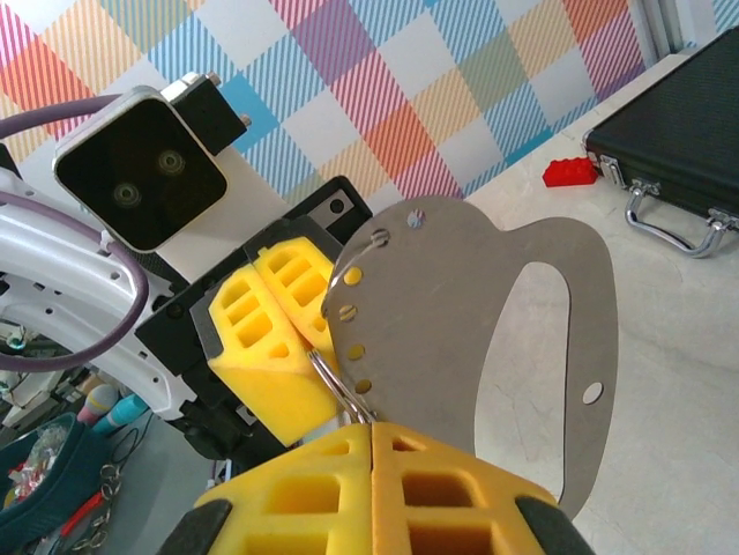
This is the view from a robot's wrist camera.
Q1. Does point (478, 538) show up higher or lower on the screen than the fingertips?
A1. lower

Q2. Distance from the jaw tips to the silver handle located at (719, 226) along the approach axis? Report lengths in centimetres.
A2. roughly 29.8 cm

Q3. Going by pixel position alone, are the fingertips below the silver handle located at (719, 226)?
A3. yes

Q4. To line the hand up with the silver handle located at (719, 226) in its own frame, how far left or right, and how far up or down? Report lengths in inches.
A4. 11.8 in to the right and 2.2 in down

